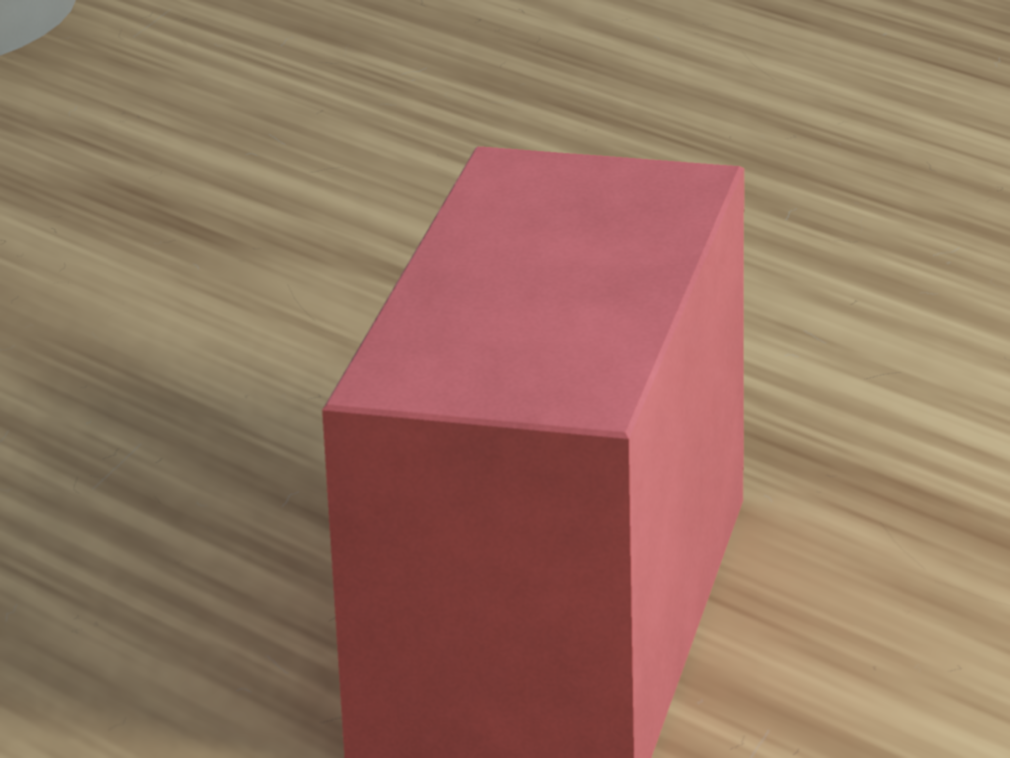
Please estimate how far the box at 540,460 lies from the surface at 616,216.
roughly 8.3 cm

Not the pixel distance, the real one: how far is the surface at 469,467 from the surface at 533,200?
Somewhere around 8.7 cm.

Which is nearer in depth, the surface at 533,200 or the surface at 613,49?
Closer: the surface at 533,200

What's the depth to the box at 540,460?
It's about 60.6 cm away.

